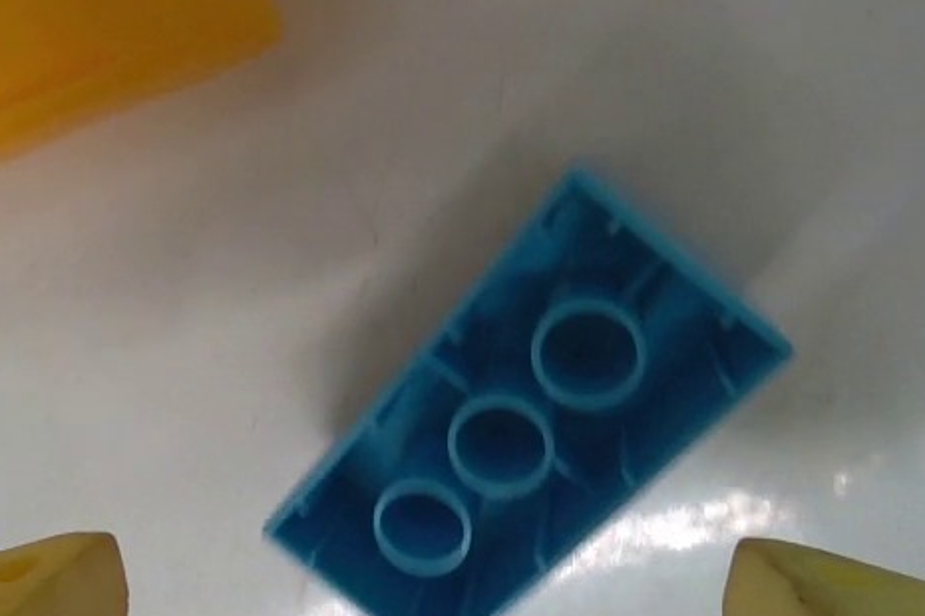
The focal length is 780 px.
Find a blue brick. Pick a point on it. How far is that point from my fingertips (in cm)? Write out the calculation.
Where the fingertips would meet: pixel (427, 575), depth ≈ 9.4 cm
Blue brick: pixel (599, 350), depth ≈ 9.7 cm
Ahead = object depth − fingertip depth = 9.7 − 9.4 = 0.3 cm
Right of the fingertips ≈ 2.2 cm
Down from the fingertips ≈ -2.7 cm
Distance = √(ahead² + right² + down²) = √(0.3² + 2.2² + (-2.7)²) = 3.5 cm
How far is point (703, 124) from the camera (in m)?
0.101
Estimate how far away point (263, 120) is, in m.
0.114
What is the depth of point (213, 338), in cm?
12.6
